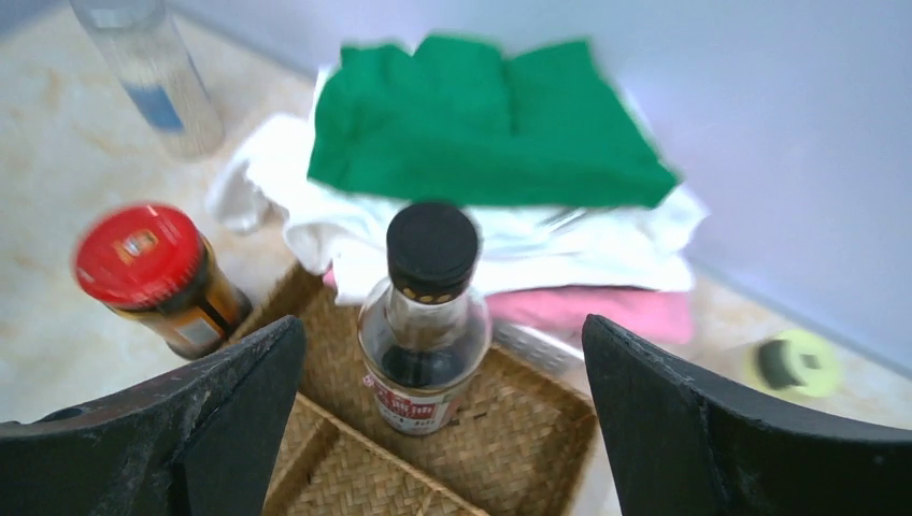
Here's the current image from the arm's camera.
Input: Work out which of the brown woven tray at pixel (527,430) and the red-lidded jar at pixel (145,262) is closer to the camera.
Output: red-lidded jar
